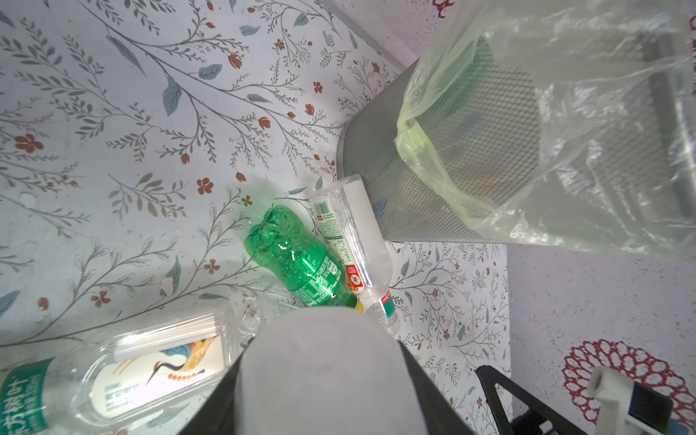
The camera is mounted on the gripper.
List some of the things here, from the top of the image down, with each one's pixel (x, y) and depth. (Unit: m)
- metal mesh trash bin: [486, 126]; 0.168 m
- clear plastic bottle: [346, 219]; 0.279 m
- green plastic bottle: [281, 244]; 0.239 m
- clear plastic bottle: [115, 378]; 0.160 m

